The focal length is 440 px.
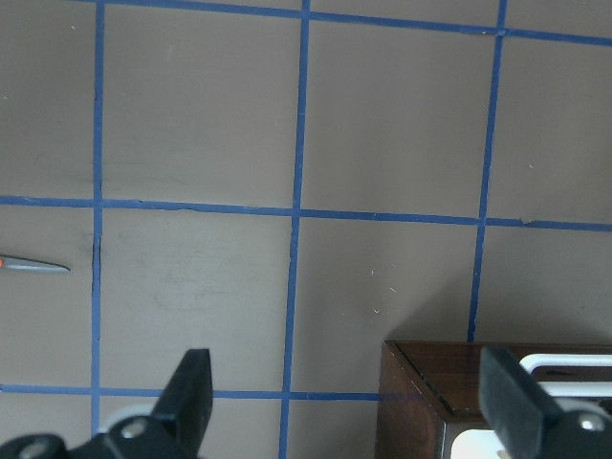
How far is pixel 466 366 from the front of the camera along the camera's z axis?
1.711 feet

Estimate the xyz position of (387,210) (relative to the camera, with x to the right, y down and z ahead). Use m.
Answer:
(0.099, -0.022, 0.564)

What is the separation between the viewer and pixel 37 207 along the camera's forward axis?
537 mm

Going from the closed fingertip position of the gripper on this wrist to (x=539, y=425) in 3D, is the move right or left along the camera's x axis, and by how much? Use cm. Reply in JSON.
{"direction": "right", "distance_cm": 4.6}

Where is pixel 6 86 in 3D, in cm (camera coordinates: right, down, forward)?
(-36.4, -17.0, 52.6)

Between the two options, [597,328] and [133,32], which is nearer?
[133,32]

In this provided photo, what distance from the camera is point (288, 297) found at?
561 mm

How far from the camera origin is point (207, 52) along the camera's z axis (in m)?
0.542

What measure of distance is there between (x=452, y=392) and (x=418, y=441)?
0.060 m

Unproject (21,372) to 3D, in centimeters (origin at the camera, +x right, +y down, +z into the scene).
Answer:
(-35.7, 17.8, 54.4)

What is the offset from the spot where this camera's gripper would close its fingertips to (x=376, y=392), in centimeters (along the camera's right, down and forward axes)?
(7.4, 15.6, 41.6)

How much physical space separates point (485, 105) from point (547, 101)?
0.274 feet

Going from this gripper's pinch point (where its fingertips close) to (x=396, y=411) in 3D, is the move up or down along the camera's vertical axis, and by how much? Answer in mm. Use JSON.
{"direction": "down", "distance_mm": 155}

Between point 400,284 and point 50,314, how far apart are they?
1.437 feet

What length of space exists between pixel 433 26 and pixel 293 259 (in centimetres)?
34.4

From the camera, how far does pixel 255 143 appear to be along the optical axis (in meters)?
0.550

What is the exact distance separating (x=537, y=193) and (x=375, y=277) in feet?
0.786

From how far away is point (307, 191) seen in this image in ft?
1.826

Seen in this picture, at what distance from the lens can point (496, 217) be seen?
0.574 metres

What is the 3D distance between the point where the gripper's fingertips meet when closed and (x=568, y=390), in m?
0.384

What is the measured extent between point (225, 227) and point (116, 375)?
0.230 m

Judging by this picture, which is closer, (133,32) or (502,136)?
(133,32)

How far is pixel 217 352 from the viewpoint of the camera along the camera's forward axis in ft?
1.832

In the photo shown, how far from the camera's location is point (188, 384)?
12.3 cm
